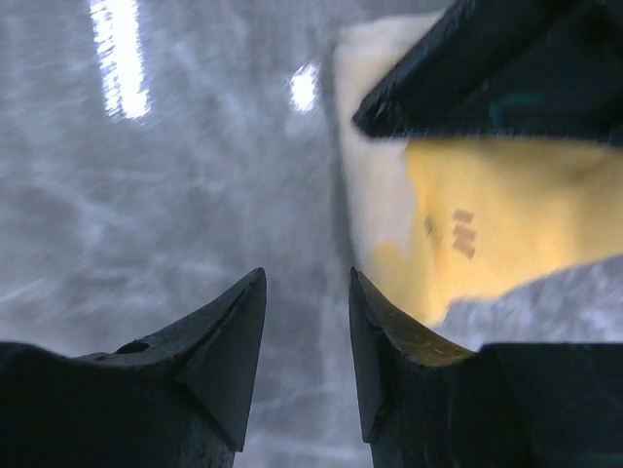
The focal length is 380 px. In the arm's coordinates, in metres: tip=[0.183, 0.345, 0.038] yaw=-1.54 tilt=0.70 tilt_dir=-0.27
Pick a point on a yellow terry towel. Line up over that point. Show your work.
Yellow terry towel: at (458, 218)
Where the gripper would land: (293, 259)
Gap right in the image ≈ 0.070 m
Gap up in the image ≈ 0.020 m
Image right, in the arm's axes = (cos(yaw), sin(yaw)) = (cos(-1.54), sin(-1.54)) = (0.031, -1.000)
Image up, in the arm's axes = (-sin(yaw), cos(yaw)) = (1.000, 0.031)
Move = gap right × image right + gap up × image up = 0.070 × (0.031, -1.000) + 0.020 × (1.000, 0.031) = (0.022, -0.069) m
New position = tip + move = (0.183, 0.345) + (0.022, -0.069) = (0.205, 0.276) m
Length of the move = √(0.022² + (-0.069)²) = 0.072 m
Lined up before moving (within 0.02 m)? 0.072 ≥ 0.02, so no
